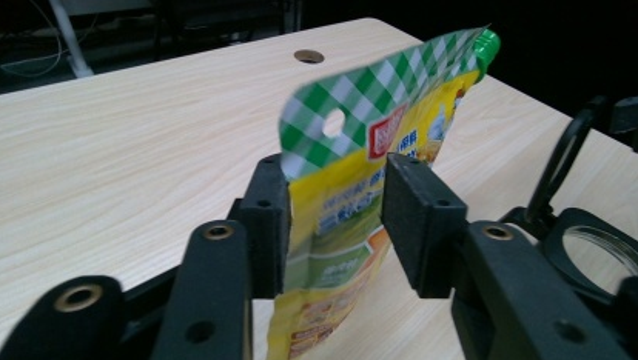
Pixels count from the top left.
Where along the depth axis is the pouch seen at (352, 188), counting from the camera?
11.3 cm.
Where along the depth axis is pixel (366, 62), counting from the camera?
55.5 cm.
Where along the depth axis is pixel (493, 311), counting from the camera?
6.1 cm.
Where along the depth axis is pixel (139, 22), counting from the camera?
185.9 cm.
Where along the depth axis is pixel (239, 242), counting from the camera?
7.0 cm.
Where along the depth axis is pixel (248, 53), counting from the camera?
52.1 cm.
